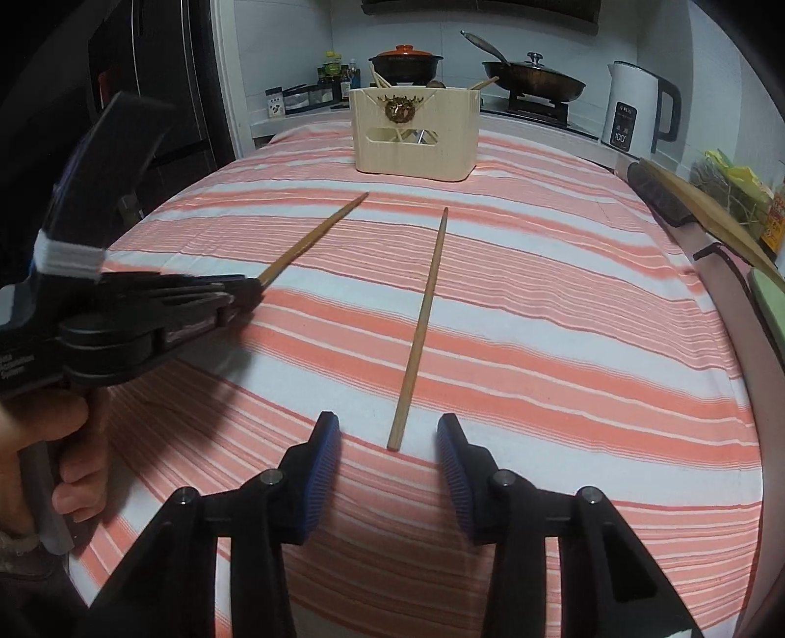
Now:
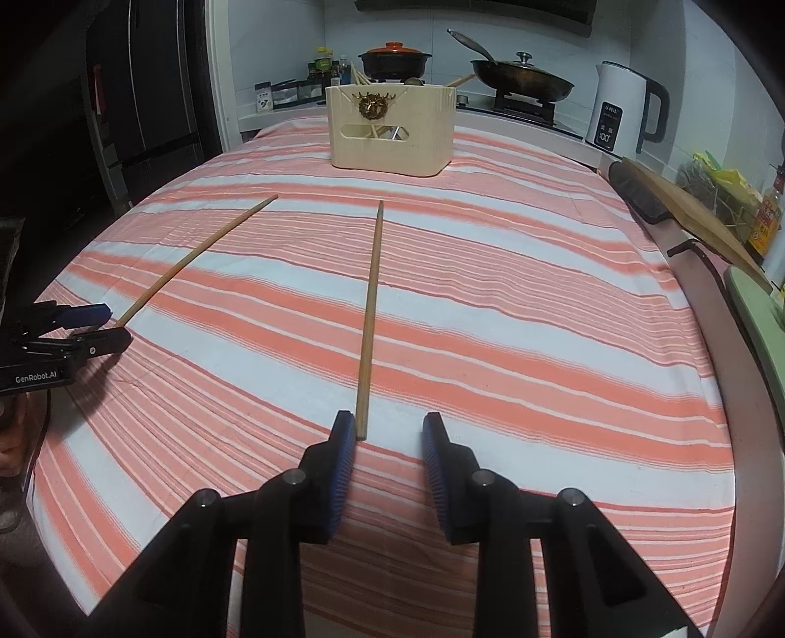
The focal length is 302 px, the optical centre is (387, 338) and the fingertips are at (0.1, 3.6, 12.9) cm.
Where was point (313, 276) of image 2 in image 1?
[359, 287]
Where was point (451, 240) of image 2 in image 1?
[494, 248]
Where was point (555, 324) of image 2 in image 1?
[601, 332]
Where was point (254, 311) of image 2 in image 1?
[300, 326]
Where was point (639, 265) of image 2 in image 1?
[668, 269]
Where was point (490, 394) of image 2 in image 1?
[549, 406]
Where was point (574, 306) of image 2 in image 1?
[615, 313]
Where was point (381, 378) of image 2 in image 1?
[444, 394]
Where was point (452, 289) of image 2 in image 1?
[502, 299]
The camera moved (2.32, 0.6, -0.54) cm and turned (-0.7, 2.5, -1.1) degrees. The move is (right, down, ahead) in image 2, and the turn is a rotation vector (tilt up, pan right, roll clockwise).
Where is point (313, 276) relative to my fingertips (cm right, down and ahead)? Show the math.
Same point in image 1: (359, 287)
Lens distortion: small
Without the rotation = (359, 287) rotated by (0.7, -2.5, 1.1) degrees = (347, 282)
Disparity in x = 347 - 313 = 34 px
Pixels from centre = 347 - 387 = -40 px
Depth = (focal length * move right - pixels from centre * move ahead) / disparity = (302 * 2.32 - (-40) * (-0.54)) / 34 = (700.64 - 21.6) / 34 = 679.04 / 34 = 20.0 cm
Right of the camera ≈ -5.1 cm
Down from the camera ≈ -4.3 cm
Offset = (right, down, depth) - fingertips = (-5.1, -4.3, 20.0) - (0.1, 3.6, 12.9) = (-5.2, -7.9, 7.1) cm
If I closed now, would that point be between the fingertips? no
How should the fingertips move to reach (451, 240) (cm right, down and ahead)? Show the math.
Same point in image 1: (494, 248)
Lens distortion: too large to triangulate
Depth by eye ≈ 22.1 cm
Right of the camera ≈ 4.9 cm
Down from the camera ≈ -7.6 cm
Offset = (right, down, depth) - fingertips = (4.9, -7.6, 22.1) - (0.1, 3.6, 12.9) = (4.8, -11.2, 9.2) cm
If I closed now, would that point be between the fingertips? no
